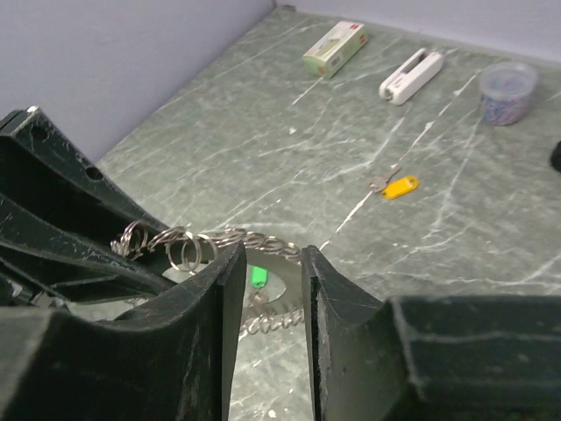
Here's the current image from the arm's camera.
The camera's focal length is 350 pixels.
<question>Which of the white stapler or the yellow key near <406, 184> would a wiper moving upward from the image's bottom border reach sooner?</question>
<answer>the yellow key</answer>
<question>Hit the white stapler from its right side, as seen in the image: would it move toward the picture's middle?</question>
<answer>yes</answer>
